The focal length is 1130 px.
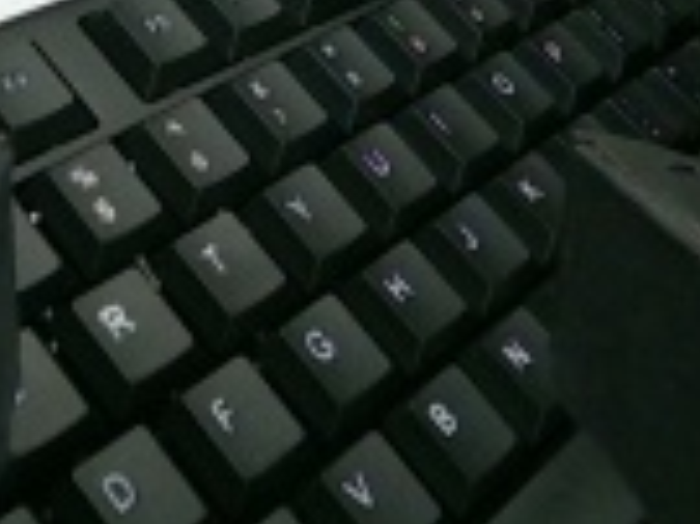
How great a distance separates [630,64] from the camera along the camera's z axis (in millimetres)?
237

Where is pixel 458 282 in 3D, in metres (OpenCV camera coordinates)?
(0.017, 0.003, 0.188)

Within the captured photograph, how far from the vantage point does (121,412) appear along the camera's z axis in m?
0.150

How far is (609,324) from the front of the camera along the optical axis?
0.326 feet

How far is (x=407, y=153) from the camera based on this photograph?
7.59 inches

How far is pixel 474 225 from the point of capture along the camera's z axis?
0.628 ft

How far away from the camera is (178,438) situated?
0.151m

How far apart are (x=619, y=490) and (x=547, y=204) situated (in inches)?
1.96

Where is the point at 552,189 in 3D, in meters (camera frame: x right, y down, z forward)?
(0.035, -0.013, 0.205)

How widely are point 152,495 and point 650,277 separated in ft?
0.248

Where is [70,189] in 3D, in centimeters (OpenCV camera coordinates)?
(-4.1, -1.0, 15.9)

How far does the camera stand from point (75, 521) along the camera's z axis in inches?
5.50

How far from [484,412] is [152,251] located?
0.178 ft

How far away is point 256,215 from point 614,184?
0.086 m

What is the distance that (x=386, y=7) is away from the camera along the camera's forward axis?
8.31 inches

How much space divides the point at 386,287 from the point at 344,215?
0.013 meters

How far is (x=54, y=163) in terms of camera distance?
0.163 m
